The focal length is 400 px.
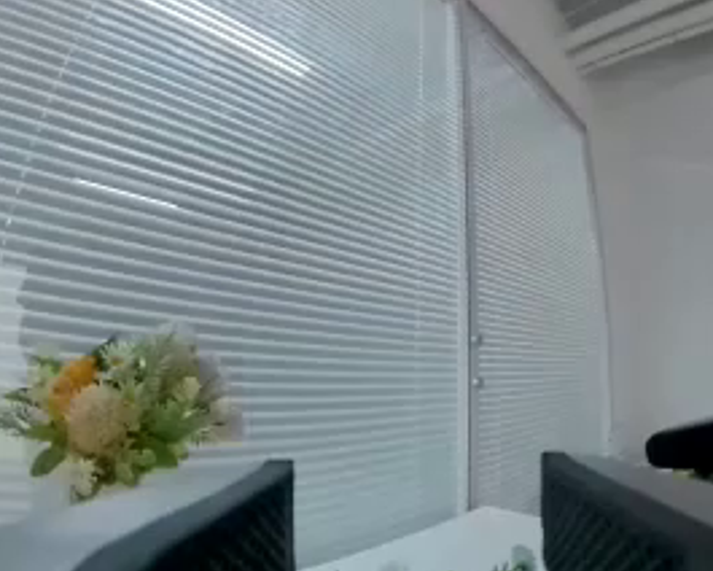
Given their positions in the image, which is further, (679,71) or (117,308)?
(679,71)

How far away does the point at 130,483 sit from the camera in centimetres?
31.3

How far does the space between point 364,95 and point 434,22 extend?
47.0cm

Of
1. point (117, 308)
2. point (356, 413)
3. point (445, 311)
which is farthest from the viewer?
point (445, 311)

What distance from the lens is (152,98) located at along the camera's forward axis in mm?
547

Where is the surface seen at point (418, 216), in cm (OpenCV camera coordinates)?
(13.7, -15.4, 88.2)

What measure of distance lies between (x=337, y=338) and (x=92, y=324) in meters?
0.39

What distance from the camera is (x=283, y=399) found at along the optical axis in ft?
2.08

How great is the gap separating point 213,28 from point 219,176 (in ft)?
0.90

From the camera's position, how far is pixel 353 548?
0.67 m

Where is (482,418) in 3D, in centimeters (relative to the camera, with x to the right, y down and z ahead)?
(30.0, 32.7, 92.1)

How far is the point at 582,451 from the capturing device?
1.24 metres

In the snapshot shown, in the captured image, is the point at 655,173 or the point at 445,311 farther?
the point at 655,173

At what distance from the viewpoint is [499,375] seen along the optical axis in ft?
3.24

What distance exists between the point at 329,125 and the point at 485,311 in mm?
585

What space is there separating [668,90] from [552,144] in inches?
37.38

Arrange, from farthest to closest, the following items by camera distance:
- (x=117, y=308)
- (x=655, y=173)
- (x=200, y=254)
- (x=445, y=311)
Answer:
(x=655, y=173) > (x=445, y=311) > (x=200, y=254) > (x=117, y=308)

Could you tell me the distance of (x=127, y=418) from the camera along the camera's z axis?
0.32 m

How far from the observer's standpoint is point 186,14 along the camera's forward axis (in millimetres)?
584

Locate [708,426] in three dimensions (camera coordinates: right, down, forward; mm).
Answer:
(232, 99, 203)

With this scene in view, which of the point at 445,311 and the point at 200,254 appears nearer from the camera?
the point at 200,254

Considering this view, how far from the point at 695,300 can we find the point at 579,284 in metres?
0.62

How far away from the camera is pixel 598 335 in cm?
144.8
